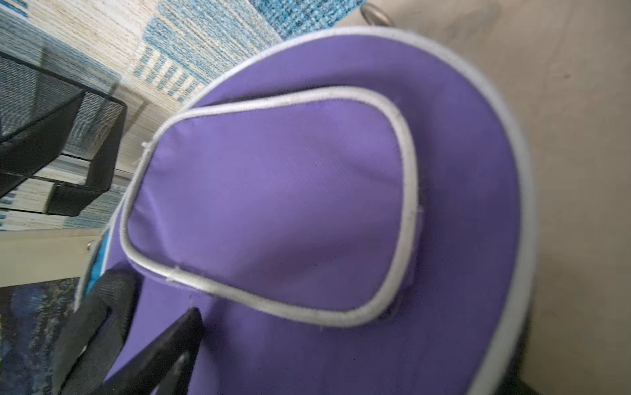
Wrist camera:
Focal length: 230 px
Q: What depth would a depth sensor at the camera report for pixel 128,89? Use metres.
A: 0.319 metres
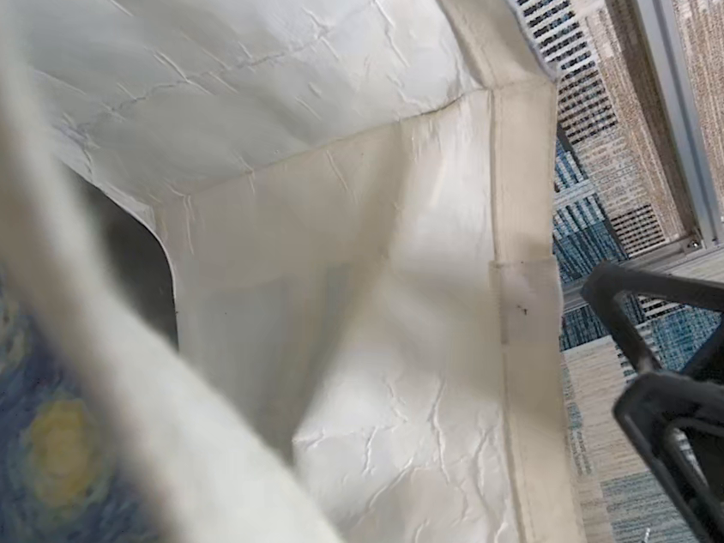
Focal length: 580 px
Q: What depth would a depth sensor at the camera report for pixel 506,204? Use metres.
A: 0.269 metres
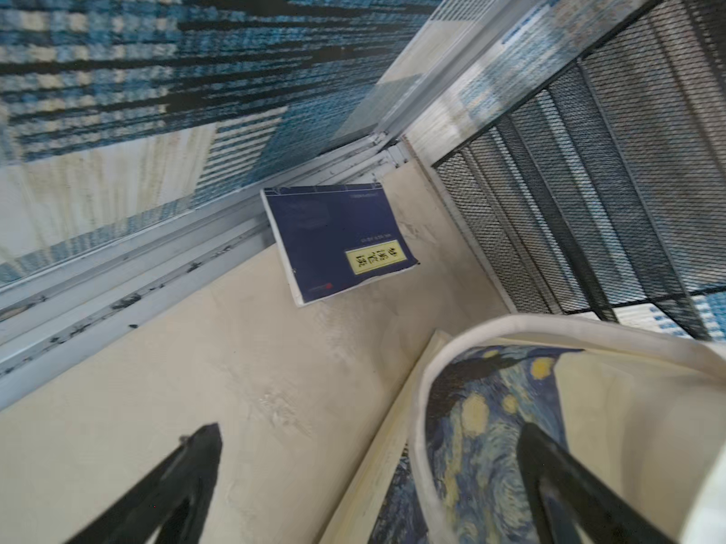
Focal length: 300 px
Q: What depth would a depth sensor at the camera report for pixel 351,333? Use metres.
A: 0.360 metres
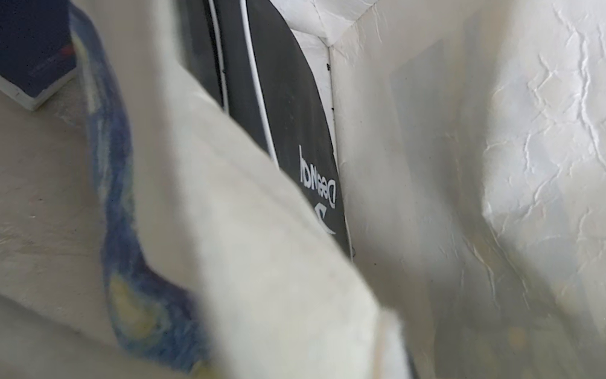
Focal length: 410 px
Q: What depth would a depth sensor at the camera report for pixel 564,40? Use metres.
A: 0.188 metres
